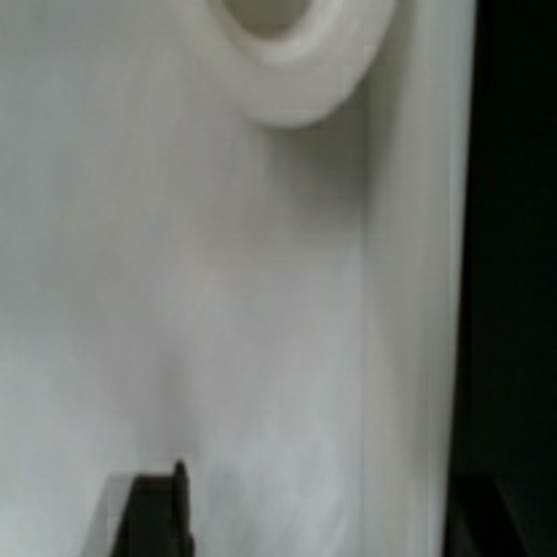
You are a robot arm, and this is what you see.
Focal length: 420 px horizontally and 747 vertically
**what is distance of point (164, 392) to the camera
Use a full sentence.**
Along the camera's viewing axis, point (164, 392) is 9.2 cm out.

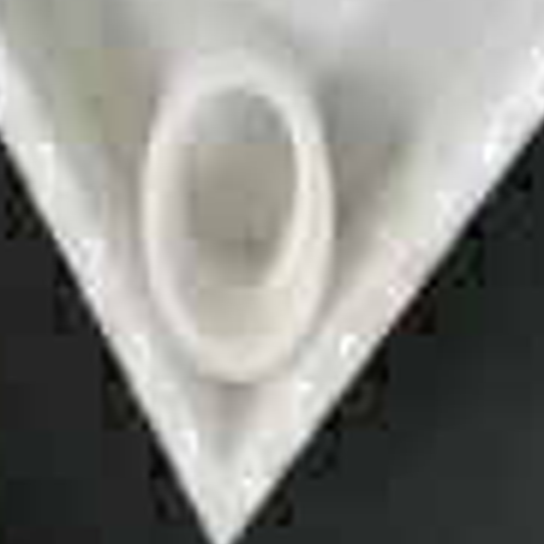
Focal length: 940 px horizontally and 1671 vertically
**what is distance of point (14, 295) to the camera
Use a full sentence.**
Along the camera's viewing axis, point (14, 295) is 18.9 cm out.

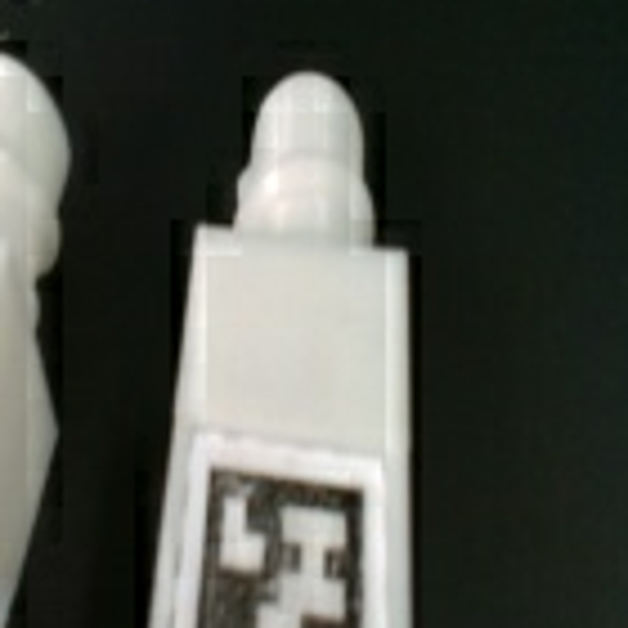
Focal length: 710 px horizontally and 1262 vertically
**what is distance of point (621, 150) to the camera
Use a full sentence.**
Along the camera's viewing axis, point (621, 150) is 15.4 cm out.

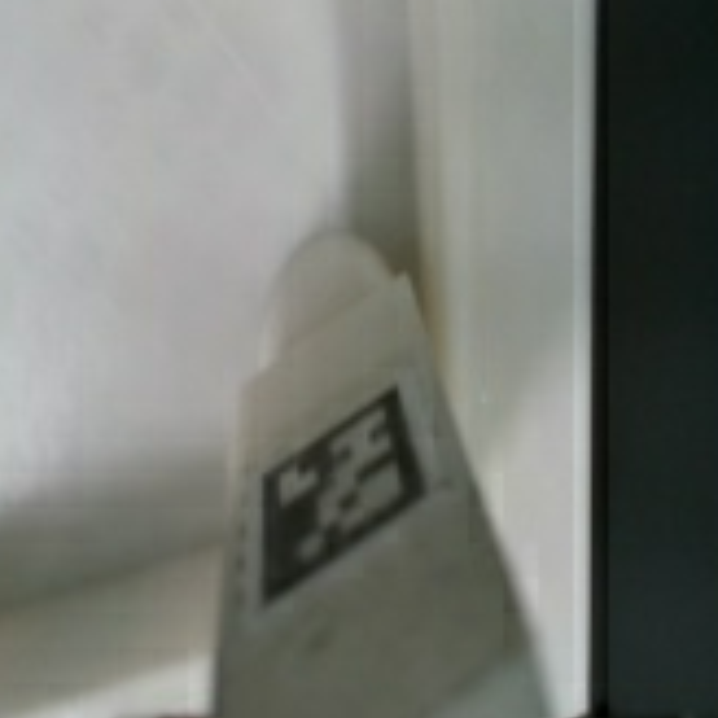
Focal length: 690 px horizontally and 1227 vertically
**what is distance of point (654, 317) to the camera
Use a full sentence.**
Along the camera's viewing axis, point (654, 317) is 15.7 cm out.

